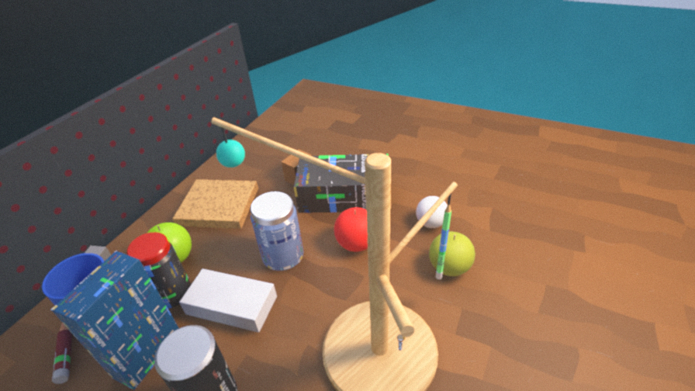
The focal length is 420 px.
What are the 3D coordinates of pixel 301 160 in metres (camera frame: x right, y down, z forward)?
(-0.090, -0.069, 0.823)

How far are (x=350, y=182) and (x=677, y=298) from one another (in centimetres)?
53.2

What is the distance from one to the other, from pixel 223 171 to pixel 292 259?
13.28 inches

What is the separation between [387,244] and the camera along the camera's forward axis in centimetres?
42.7

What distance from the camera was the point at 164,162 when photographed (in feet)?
3.673

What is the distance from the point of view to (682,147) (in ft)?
2.945

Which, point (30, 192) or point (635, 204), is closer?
point (635, 204)

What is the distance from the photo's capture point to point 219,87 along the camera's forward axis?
1.242 metres

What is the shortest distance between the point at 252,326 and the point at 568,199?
61.3cm

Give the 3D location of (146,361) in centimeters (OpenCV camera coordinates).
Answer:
(-27.3, 22.6, 57.2)

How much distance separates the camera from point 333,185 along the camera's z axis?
0.760 meters

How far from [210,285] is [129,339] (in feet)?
0.458

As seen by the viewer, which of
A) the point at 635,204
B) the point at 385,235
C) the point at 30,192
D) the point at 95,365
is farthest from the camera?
the point at 30,192

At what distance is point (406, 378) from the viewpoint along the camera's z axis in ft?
1.770

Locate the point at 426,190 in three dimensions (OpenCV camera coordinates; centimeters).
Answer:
(15.7, -1.0, 83.7)

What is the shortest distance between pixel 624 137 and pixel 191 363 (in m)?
0.972

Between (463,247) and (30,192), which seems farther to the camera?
(30,192)

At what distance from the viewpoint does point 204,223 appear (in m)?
0.785

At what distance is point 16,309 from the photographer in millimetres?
862

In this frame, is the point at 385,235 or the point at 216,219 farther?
the point at 216,219

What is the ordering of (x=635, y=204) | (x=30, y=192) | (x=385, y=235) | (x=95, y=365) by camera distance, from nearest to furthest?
(x=385, y=235), (x=95, y=365), (x=635, y=204), (x=30, y=192)

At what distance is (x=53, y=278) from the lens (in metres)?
0.611

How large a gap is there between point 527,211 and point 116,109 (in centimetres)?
90.3
